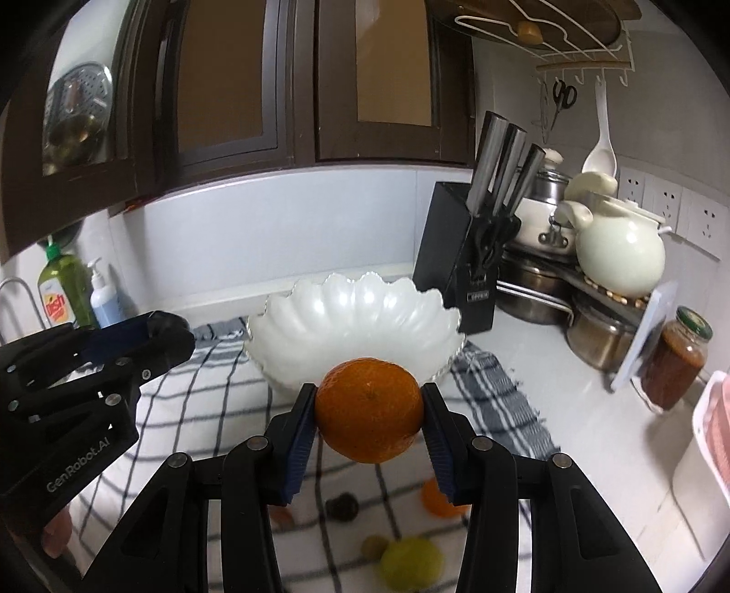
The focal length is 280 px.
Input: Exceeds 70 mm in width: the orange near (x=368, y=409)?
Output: no
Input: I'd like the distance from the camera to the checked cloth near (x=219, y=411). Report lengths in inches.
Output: 11.9 in
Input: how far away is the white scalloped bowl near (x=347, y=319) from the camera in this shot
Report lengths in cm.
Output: 45.7 cm
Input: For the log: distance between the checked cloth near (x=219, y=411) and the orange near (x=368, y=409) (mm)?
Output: 290 mm
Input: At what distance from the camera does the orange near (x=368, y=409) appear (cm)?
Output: 9.7 cm
